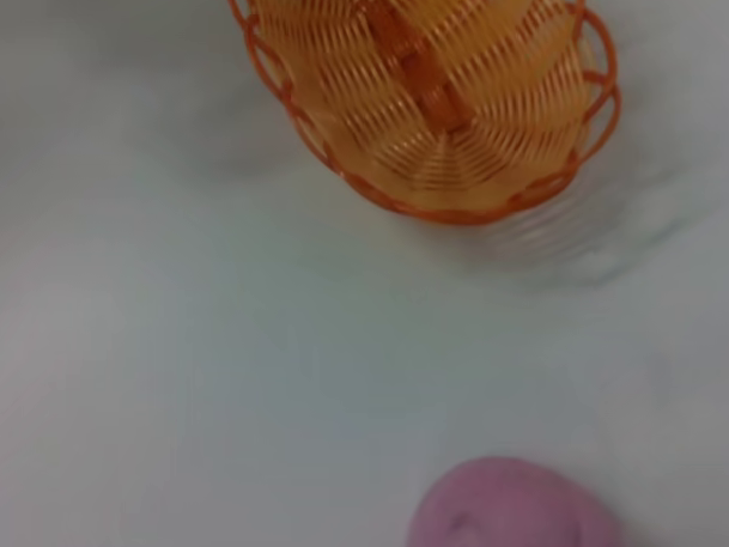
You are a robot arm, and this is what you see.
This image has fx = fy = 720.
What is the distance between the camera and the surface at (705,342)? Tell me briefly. Its depth is about 261 millimetres.
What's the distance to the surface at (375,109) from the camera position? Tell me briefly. Somewhere near 292 millimetres.
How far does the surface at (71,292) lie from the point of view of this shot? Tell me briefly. It's about 293 millimetres away.
